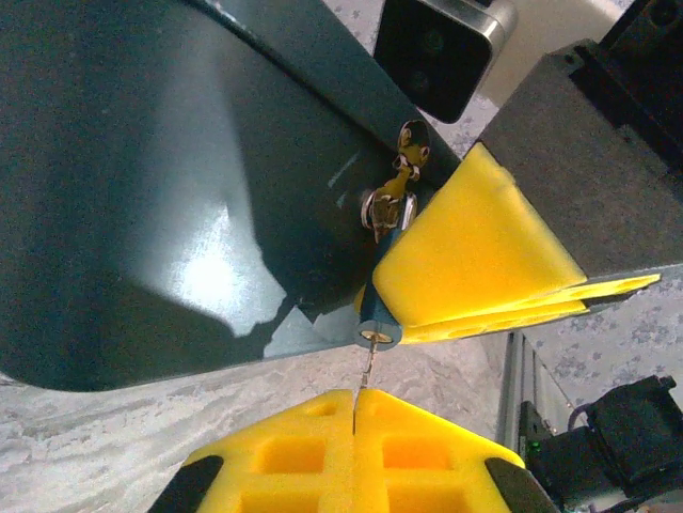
Depth-wise, the surface at (381,421) or the surface at (569,358): which comes first?
surface at (381,421)
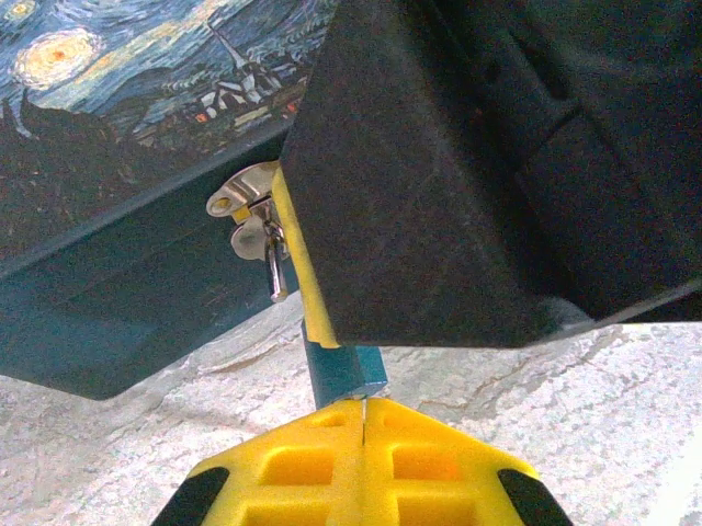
Depth-wise, the surface at (644,461) or the surface at (365,422): which comes first?
surface at (365,422)
